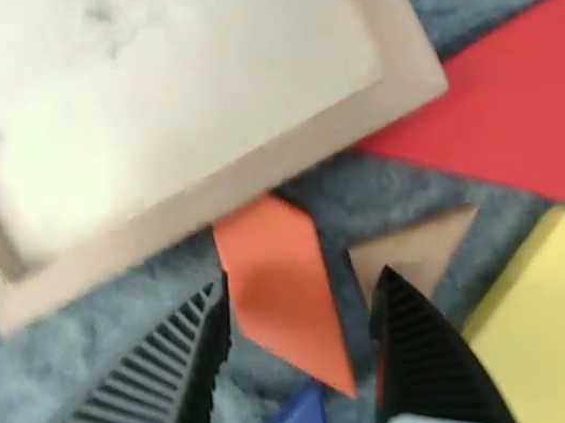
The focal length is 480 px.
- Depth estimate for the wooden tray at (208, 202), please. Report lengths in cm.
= 11.9
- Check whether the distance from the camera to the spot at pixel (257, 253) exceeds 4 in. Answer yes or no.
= yes
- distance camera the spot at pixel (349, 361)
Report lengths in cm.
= 12.8
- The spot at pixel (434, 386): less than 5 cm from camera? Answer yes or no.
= no
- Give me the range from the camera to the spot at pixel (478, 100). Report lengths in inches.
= 4.7
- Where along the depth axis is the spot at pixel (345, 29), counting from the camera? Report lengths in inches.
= 4.7
